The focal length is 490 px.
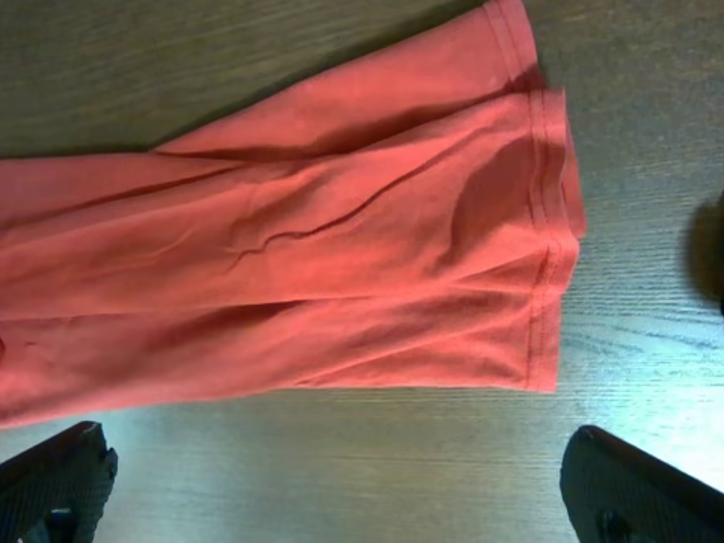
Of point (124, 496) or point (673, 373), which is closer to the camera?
point (673, 373)

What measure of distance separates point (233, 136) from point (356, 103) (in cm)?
7.1

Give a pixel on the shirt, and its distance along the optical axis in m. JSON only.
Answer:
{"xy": [279, 272], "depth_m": 0.264}

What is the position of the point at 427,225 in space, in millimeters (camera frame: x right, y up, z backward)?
(32, 23, -244)

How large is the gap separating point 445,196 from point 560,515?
0.713ft

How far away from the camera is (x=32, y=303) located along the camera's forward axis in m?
0.32

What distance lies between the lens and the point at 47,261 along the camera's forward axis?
30.5 centimetres

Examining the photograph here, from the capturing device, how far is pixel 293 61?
0.26 meters

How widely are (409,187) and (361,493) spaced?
218mm

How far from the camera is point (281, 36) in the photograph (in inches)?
9.92

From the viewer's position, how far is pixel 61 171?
29.1 centimetres

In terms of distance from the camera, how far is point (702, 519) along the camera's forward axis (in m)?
0.06

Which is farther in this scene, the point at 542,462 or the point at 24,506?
the point at 542,462

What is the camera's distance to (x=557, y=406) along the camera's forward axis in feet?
0.94

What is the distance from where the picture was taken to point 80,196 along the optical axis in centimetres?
29.0

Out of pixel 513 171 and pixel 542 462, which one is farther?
pixel 542 462

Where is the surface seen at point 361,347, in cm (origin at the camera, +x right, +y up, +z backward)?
(-0.1, -4.4, -28.5)

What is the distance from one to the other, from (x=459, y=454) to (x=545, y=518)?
68mm
